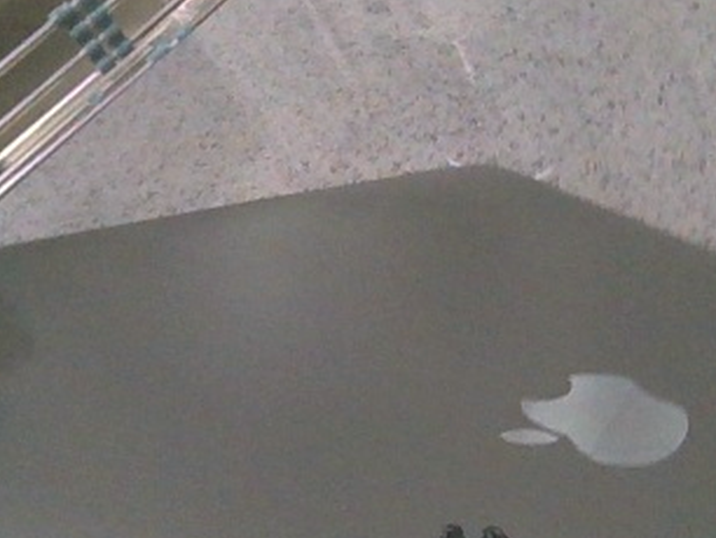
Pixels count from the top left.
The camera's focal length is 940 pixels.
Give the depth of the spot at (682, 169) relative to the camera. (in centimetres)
I'd say 32.0 centimetres.
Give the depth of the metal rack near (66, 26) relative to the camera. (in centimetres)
I'd say 74.1 centimetres.
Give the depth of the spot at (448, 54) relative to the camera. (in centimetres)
I'd say 43.7 centimetres.
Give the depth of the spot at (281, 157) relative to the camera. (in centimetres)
I'd say 44.2 centimetres.
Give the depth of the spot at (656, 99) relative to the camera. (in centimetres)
I'd say 35.1 centimetres.
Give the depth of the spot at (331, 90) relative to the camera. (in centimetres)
I'd say 46.5 centimetres.
